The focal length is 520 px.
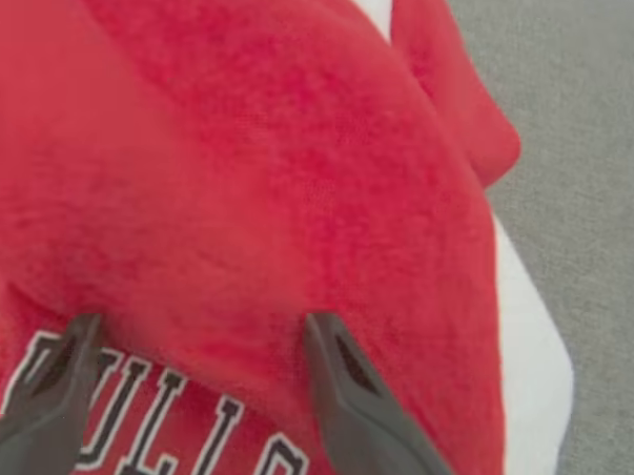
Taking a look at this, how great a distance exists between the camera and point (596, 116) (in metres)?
0.22

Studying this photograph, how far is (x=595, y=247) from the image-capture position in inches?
7.65

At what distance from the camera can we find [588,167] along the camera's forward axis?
20.7 centimetres

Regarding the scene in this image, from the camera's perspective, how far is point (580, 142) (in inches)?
8.34

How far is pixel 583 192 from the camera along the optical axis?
0.20m

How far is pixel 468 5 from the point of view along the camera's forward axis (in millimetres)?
232

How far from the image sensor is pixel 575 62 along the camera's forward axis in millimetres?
230

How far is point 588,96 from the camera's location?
0.22 meters
